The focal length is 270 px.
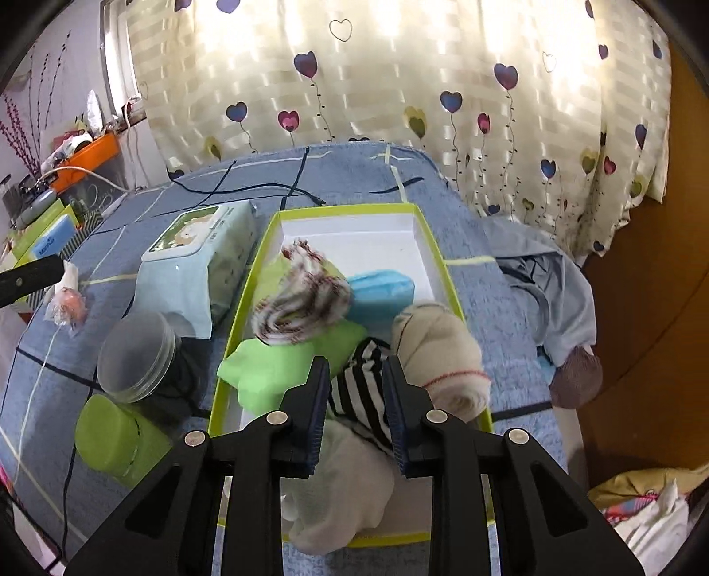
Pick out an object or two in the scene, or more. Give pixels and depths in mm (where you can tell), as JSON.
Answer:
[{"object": "blue face mask", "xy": [383, 290]}, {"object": "cream sock roll", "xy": [436, 350], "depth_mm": 119}, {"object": "clear cup", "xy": [135, 352]}, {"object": "striped sock", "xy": [363, 390], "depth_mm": 128}, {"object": "green lid", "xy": [114, 437]}, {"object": "grey garment", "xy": [550, 283], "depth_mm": 467}]

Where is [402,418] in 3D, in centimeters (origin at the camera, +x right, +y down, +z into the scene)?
(1.6, 3.8, 7.7)

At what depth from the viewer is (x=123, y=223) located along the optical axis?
0.355m

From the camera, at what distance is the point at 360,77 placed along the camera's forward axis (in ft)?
1.253

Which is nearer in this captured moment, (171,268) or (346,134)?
(171,268)

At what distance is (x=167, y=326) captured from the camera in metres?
0.137

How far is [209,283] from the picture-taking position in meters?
0.170

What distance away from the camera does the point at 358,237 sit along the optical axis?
0.876 ft

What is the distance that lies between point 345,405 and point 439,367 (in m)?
0.049

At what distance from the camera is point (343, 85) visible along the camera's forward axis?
0.391 metres

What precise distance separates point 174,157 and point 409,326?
25.57 inches

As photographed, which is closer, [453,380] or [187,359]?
[453,380]

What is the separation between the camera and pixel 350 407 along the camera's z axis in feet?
0.408

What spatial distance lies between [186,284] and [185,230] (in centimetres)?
5.8

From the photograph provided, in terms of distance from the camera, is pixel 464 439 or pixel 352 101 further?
pixel 352 101

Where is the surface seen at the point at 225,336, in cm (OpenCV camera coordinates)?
(-9.6, 3.0, 19.1)

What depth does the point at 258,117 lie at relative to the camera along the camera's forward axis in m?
0.437

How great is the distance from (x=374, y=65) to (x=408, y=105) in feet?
0.360
